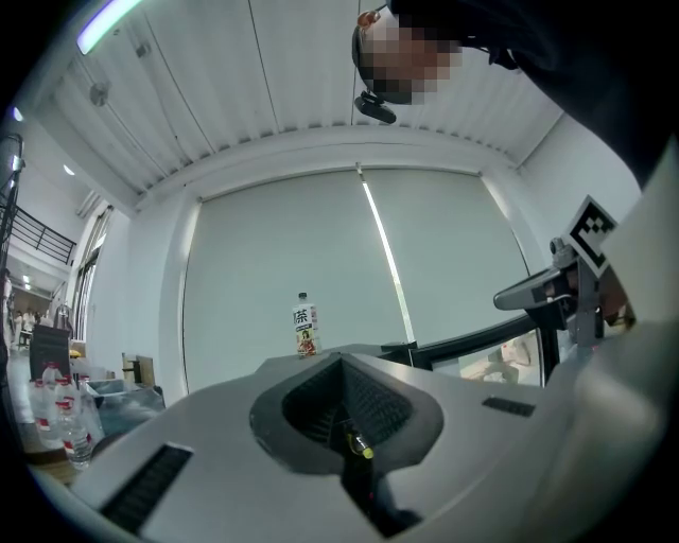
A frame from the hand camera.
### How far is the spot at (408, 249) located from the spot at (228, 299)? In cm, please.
163.1 cm

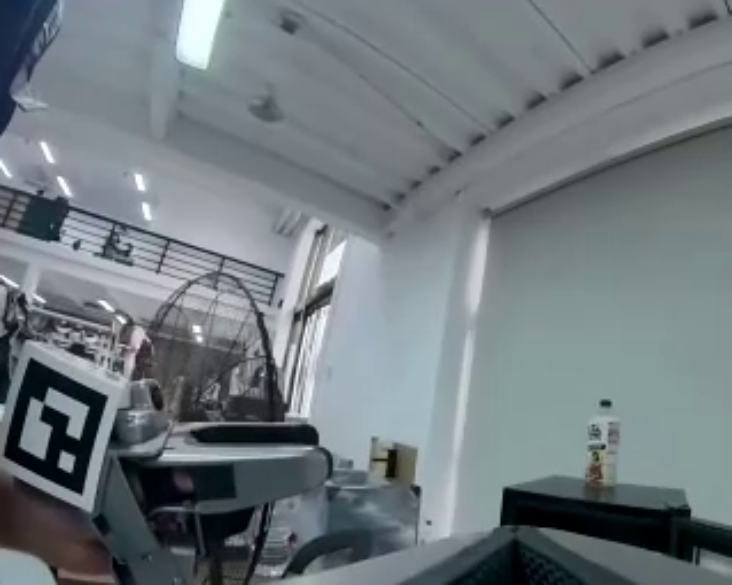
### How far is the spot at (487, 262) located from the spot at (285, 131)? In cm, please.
200.5 cm

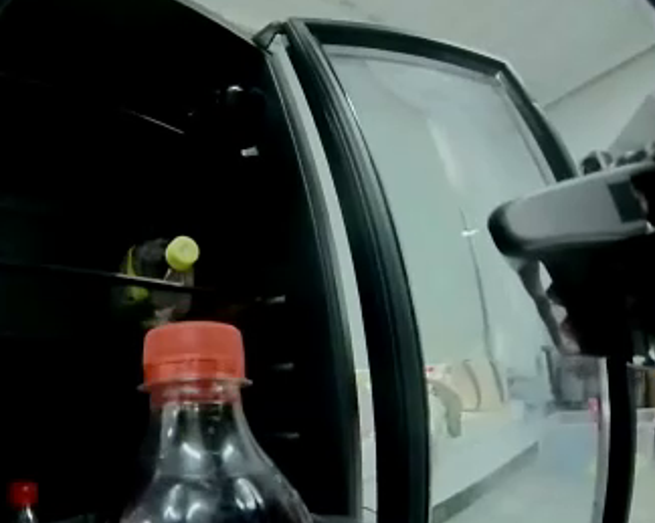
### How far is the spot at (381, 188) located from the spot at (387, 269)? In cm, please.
8.9 cm

